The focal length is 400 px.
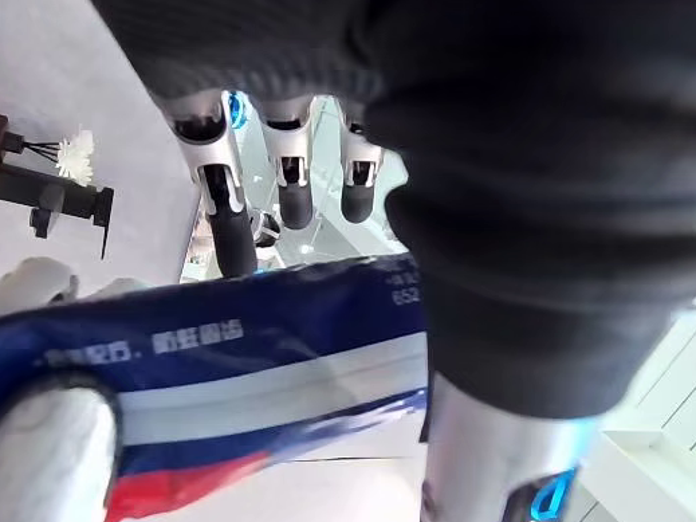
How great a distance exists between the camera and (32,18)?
0.493 metres

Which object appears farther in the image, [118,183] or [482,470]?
[118,183]

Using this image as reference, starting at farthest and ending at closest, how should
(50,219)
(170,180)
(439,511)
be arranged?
(170,180)
(50,219)
(439,511)

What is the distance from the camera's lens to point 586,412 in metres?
0.064

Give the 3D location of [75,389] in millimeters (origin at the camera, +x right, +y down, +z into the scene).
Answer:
(-48, 23, 70)

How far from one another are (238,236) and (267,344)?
3.38 inches

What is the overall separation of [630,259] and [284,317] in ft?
0.201

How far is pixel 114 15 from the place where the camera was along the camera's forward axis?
0.074 meters

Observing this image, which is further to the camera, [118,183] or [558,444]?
[118,183]

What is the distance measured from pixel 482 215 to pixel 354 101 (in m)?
0.035

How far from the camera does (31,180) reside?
1.681ft

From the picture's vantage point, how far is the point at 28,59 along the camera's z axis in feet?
1.669

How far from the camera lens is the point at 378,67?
62mm

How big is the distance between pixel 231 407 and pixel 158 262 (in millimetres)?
697

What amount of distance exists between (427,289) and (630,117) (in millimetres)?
36

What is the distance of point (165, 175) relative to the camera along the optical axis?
0.645m

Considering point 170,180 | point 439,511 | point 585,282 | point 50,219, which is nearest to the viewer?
point 585,282

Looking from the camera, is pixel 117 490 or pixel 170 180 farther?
pixel 170 180

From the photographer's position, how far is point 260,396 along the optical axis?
8.2cm

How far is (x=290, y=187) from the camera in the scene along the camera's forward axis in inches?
7.47

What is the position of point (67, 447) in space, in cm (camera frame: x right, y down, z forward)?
(-4.6, 3.1, 6.5)

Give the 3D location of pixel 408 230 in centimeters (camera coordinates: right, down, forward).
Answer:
(1.0, -0.5, 6.7)

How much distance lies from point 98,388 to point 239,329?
0.087 feet
